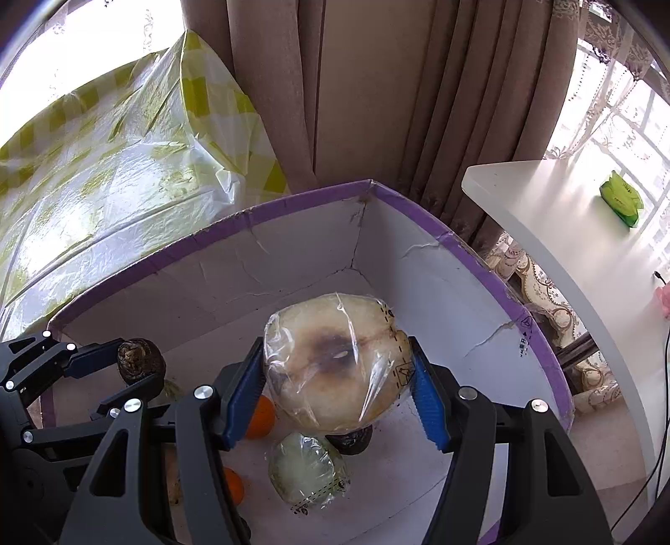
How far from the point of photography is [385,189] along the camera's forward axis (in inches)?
7.55

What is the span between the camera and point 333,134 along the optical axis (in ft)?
1.788

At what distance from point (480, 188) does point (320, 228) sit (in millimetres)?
156

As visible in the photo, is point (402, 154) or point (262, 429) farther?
point (402, 154)

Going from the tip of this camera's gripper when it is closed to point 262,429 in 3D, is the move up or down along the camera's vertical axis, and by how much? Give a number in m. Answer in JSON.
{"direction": "down", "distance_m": 0.078}

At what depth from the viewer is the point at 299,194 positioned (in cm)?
17.8

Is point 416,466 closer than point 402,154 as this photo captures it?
Yes

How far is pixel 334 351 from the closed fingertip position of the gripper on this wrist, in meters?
0.029

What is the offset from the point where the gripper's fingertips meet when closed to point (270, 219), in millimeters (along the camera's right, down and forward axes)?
(-49, -79, 50)

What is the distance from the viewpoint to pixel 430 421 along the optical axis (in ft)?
0.247

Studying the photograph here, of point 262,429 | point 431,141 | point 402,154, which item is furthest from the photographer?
point 402,154

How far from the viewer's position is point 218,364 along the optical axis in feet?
0.704

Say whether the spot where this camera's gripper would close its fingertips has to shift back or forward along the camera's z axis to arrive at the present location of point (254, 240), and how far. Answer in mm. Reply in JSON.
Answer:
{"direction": "forward", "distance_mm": 57}

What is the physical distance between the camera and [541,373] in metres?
0.126

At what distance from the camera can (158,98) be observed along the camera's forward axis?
242 mm

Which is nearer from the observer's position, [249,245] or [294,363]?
[294,363]

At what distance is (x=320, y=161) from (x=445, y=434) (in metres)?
0.627

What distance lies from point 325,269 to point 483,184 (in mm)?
184

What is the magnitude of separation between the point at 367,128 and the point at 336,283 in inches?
19.49

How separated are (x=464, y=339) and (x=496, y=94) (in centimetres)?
51.8

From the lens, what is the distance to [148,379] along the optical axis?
12.0 centimetres

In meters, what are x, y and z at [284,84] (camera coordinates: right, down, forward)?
(-0.081, -0.295, 0.308)

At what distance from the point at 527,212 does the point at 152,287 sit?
33.1 cm

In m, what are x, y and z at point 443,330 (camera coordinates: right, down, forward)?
(0.093, 0.046, 0.209)

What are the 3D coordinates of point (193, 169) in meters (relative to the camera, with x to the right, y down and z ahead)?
(-0.143, -0.108, 0.211)

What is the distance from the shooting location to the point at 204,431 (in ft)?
0.181

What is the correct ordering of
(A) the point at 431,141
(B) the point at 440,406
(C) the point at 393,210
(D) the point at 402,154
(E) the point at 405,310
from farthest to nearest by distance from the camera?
(D) the point at 402,154 > (A) the point at 431,141 > (E) the point at 405,310 > (C) the point at 393,210 > (B) the point at 440,406
